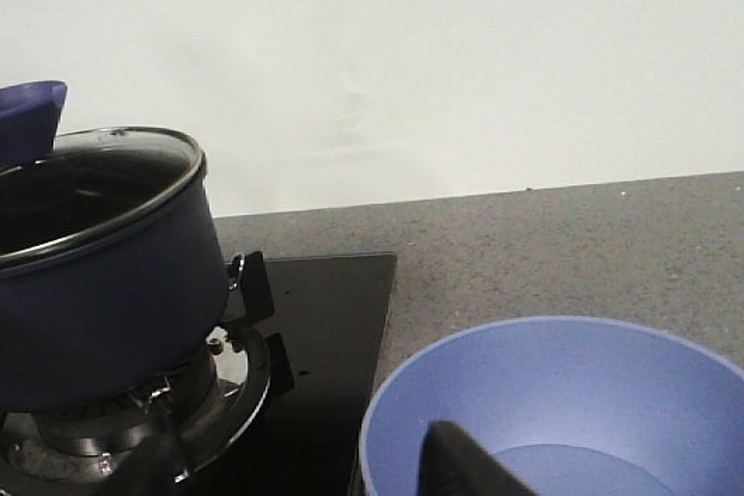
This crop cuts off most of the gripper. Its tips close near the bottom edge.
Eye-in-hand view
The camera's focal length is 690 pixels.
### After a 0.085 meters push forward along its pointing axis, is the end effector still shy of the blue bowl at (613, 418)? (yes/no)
Yes

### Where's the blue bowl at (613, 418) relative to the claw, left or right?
Right!

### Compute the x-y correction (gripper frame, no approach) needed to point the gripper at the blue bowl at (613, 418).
0.144 meters right and 0.093 meters down

